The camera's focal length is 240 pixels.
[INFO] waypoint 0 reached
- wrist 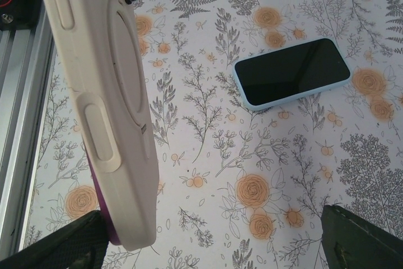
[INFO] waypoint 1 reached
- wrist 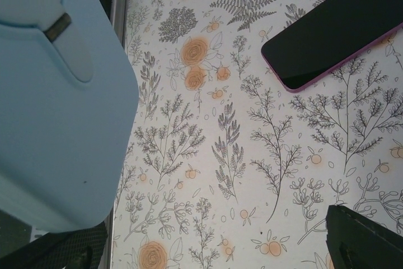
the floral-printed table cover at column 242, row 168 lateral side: right
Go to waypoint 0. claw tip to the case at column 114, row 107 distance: 58 mm
